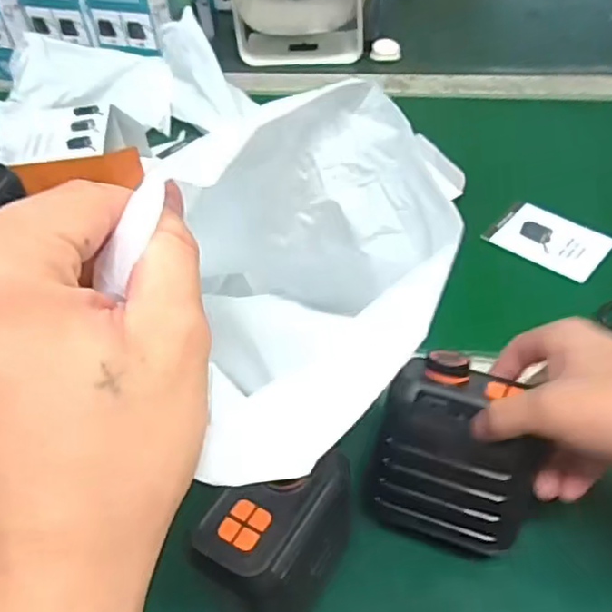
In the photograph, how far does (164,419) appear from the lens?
15.0cm

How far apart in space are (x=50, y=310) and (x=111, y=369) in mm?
18

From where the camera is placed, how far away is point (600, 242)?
57.2 centimetres

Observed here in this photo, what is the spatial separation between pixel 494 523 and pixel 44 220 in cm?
28.7

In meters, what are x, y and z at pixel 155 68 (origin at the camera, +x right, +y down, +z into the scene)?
(-0.170, -0.269, 0.737)

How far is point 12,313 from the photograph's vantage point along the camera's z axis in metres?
0.131

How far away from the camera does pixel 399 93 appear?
2.586ft

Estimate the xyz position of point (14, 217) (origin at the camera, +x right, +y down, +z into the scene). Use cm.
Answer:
(-6.1, -1.8, 13.7)

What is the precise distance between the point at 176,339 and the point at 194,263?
0.089ft

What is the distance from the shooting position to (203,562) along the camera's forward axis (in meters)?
0.297

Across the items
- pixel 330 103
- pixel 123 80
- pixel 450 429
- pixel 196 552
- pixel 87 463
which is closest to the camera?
pixel 87 463

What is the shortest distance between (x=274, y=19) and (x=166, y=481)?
0.755 meters

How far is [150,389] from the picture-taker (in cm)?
14.7

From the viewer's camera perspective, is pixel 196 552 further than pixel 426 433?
No

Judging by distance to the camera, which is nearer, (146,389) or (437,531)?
(146,389)

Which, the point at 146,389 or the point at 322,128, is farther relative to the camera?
the point at 322,128

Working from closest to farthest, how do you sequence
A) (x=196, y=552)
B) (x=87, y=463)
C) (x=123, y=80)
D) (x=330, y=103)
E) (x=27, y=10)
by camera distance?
(x=87, y=463)
(x=330, y=103)
(x=196, y=552)
(x=123, y=80)
(x=27, y=10)

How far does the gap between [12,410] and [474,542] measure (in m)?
0.288

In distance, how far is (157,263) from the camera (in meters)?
0.166

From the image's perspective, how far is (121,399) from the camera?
0.143 meters

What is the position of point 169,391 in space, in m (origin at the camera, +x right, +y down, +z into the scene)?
(-0.032, 0.020, 0.151)

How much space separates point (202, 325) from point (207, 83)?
58.8cm

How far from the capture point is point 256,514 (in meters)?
0.305
